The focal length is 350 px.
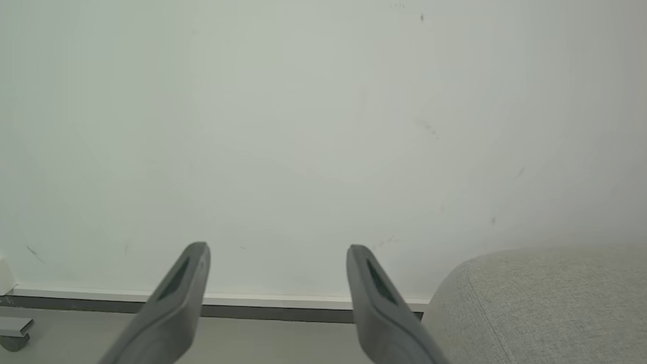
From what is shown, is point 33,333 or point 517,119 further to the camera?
point 33,333

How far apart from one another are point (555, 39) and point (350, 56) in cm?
29.2

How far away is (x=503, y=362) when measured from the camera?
0.986 ft

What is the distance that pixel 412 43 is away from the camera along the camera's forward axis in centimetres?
57.3

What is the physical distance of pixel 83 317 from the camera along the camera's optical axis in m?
0.793

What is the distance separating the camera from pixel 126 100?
62.5cm

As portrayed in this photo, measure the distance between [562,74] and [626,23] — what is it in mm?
98

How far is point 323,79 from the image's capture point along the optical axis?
59.7cm

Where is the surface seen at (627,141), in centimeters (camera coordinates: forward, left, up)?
(60.3, -48.0, 6.3)

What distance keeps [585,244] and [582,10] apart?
0.393 metres

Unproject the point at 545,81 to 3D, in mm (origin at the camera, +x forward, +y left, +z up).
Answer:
(581, -332, 149)

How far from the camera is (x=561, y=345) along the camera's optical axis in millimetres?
288

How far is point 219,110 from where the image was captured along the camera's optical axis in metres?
0.623

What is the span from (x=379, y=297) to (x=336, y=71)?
546 millimetres

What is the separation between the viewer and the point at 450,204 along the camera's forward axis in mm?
660

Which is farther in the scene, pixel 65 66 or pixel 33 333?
pixel 33 333

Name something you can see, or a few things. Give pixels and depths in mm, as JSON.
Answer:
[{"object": "seat", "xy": [597, 347], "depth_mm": 278}]
